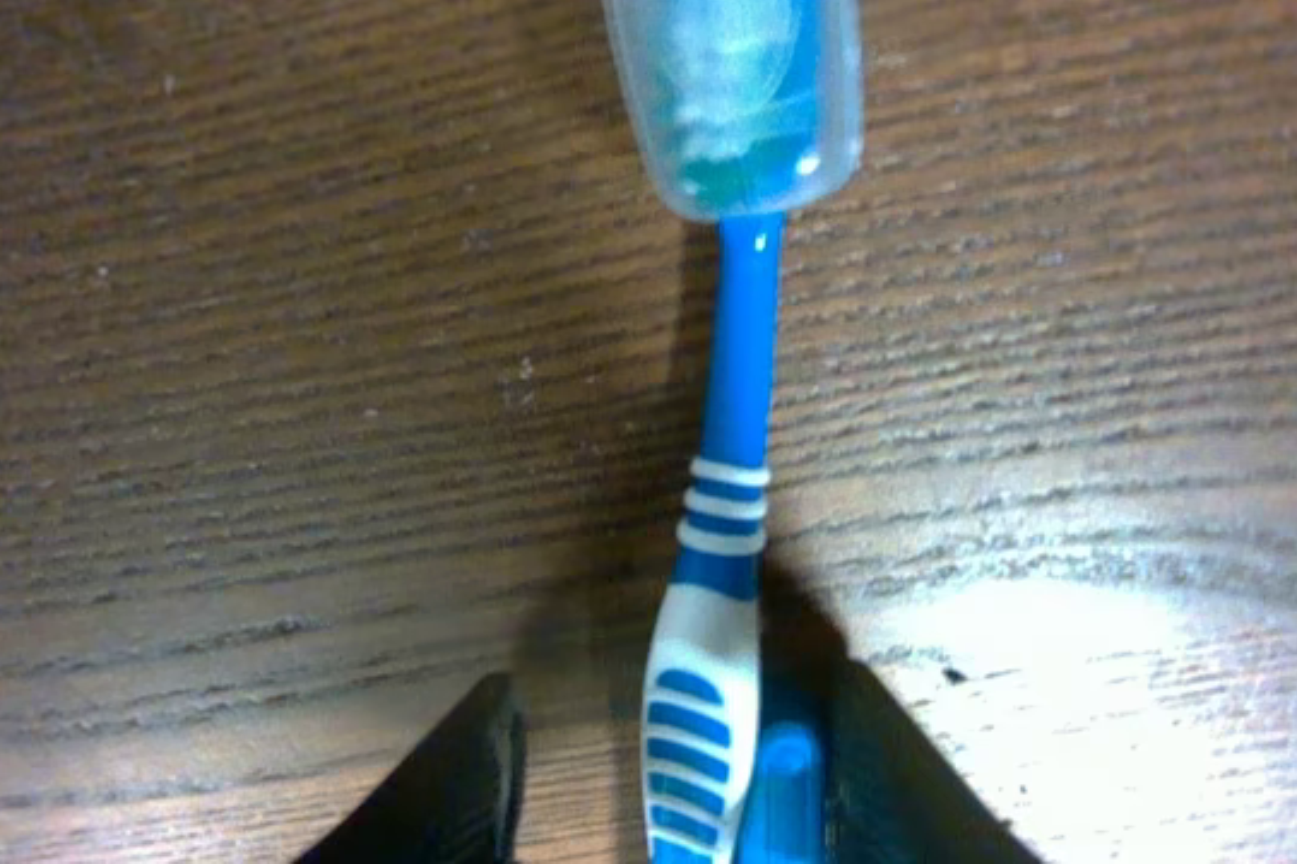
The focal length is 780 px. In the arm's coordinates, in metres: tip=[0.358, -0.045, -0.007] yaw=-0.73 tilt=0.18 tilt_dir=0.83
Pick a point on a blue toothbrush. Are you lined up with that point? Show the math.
Blue toothbrush: pixel (725, 480)
Going straight down, the gripper lands at: (638, 714)
Gap right in the image ≈ 0.009 m
Gap up in the image ≈ 0.030 m
Image right, in the arm's axes = (cos(yaw), sin(yaw)) = (cos(-0.73), sin(-0.73)) = (0.745, -0.667)
Image up, in the arm's axes = (-sin(yaw), cos(yaw)) = (0.667, 0.745)
Move = gap right × image right + gap up × image up = 0.009 × (0.745, -0.667) + 0.030 × (0.667, 0.745) = (0.027, 0.016) m
New position = tip + move = (0.358, -0.045) + (0.027, 0.016) = (0.385, -0.029) m
Distance to move = √(0.027² + 0.016²) = 0.031 m
Lined up (within 0.02 m)? 0.031 ≥ 0.02, so no
